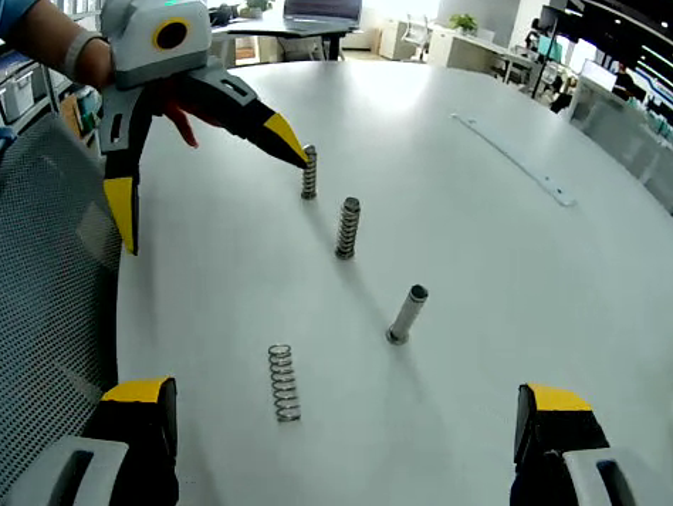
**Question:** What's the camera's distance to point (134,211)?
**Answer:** 15.4 centimetres

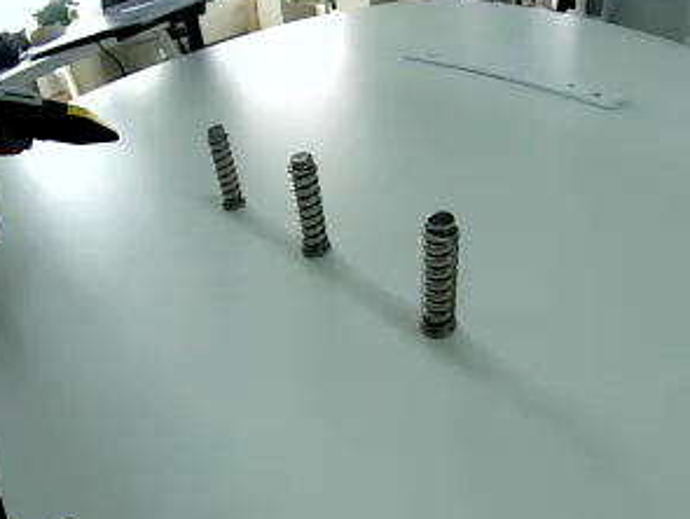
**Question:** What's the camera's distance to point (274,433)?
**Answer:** 18.7 centimetres

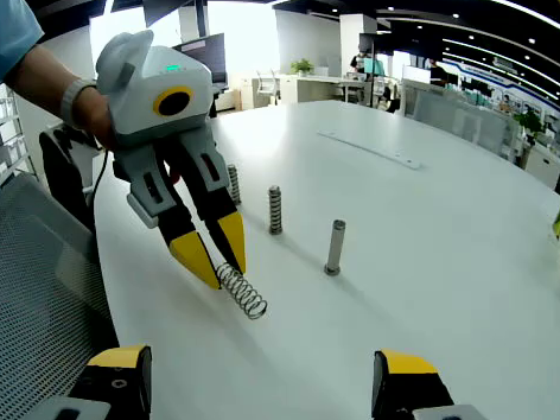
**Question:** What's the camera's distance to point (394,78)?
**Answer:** 378.4 centimetres

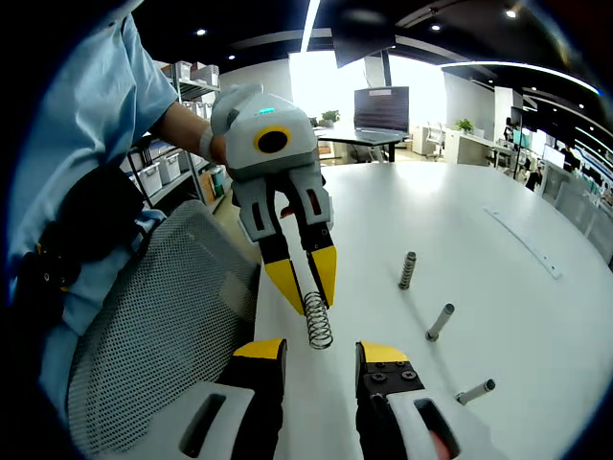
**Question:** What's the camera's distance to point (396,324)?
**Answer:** 21.8 centimetres

